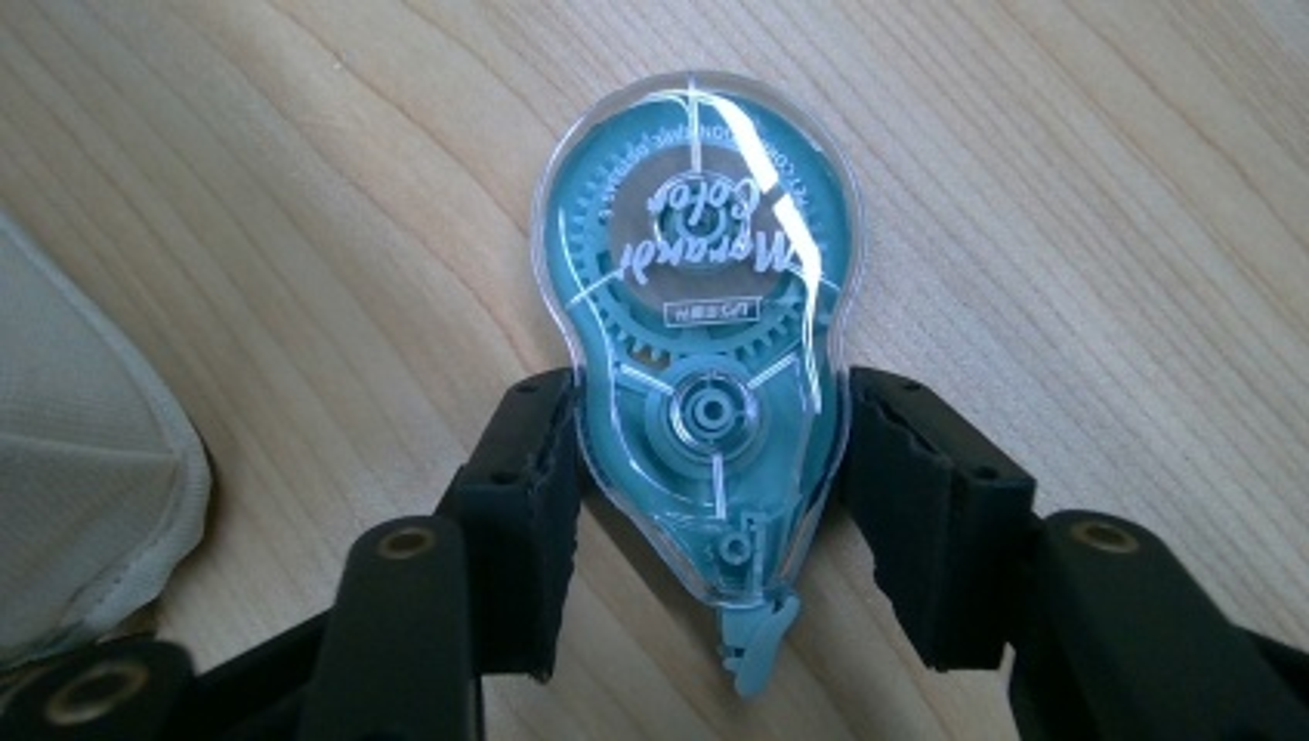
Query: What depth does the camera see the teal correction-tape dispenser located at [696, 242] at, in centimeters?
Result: 8.8 cm
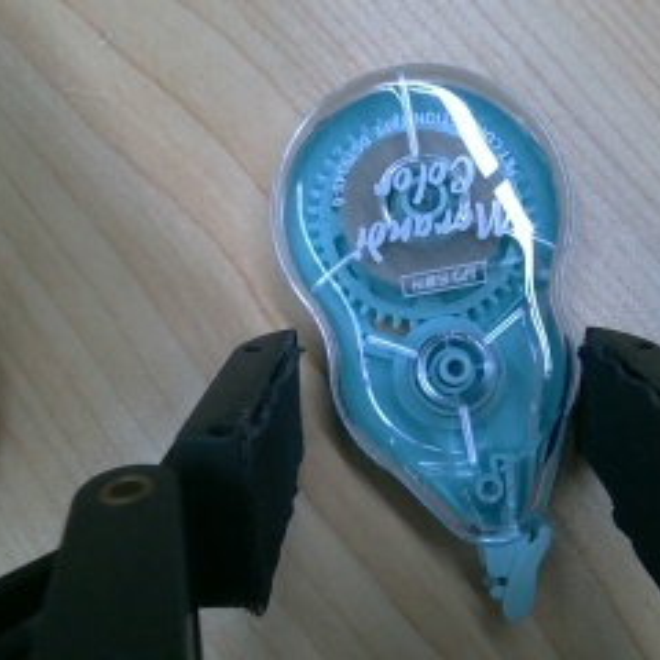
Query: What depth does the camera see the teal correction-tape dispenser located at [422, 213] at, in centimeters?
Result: 10.1 cm
